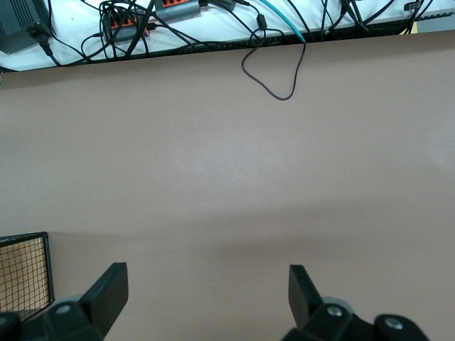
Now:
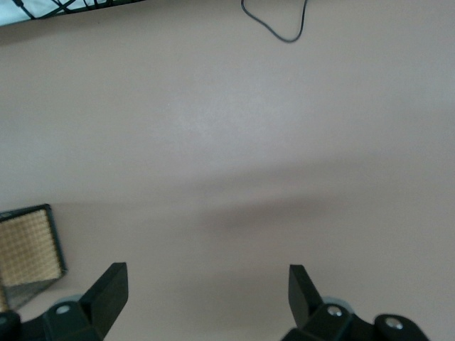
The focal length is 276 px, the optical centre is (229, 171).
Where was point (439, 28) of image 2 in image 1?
[414, 97]
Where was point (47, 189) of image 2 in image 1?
[48, 217]
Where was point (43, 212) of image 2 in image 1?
[40, 239]
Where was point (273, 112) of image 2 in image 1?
[265, 160]
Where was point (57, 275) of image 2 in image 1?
[43, 305]
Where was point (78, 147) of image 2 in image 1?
[82, 180]
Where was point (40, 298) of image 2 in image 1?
hidden
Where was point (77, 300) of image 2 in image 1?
on the gripper
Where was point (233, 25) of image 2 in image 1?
[233, 82]
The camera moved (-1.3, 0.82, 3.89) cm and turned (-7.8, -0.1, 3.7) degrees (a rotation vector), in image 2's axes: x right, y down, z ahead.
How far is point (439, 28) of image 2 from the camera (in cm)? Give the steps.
In image 1: (414, 97)
Lens distortion: small
Without the rotation = (414, 97) rotated by (7.8, 0.1, -3.7) degrees = (417, 42)
Shift in x = 417 - 439 = -22 px
Pixels from centre = 417 - 229 = 188 px
Depth = (focal length × move right - pixels from centre × move ahead) / shift = (276 × (-1.3) - 188 × 3.89) / (-22) = (-358.8 - 731.32) / (-22) = -1090.12 / (-22) = 49.6 cm
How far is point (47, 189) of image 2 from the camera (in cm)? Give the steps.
In image 1: (48, 217)
Lens distortion: small
Without the rotation = (48, 217) rotated by (7.8, 0.1, -3.7) degrees = (54, 190)
Shift in x = 54 - 47 = 7 px, too small to triangulate
Estimated depth ≈ 57.7 cm
